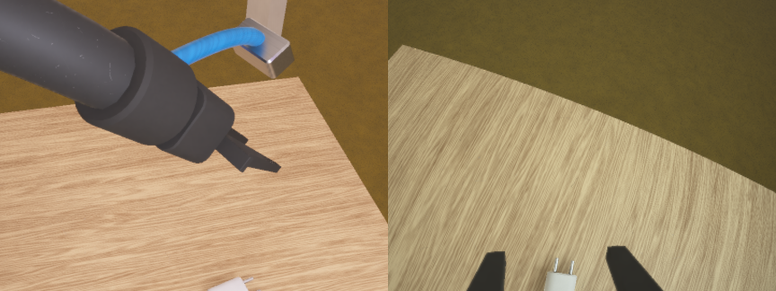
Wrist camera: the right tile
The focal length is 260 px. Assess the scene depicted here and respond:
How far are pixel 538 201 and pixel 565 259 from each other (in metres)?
0.082

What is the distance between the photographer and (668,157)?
15.40 inches

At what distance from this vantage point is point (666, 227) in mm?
344

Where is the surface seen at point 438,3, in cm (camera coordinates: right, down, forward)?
(-85.7, -90.0, 128.8)

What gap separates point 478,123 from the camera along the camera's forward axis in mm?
353

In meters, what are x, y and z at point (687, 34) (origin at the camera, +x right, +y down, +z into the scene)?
(0.725, -0.716, 1.549)

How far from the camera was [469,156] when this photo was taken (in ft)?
1.082

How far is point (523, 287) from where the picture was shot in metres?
0.276

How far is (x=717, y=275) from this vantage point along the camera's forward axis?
0.327m

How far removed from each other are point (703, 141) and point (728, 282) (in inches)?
38.16

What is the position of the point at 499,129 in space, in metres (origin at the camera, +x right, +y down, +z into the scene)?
(-0.116, -0.023, 0.355)

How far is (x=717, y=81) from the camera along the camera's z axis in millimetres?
1412

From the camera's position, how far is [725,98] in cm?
136.6

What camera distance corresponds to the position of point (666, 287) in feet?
1.012
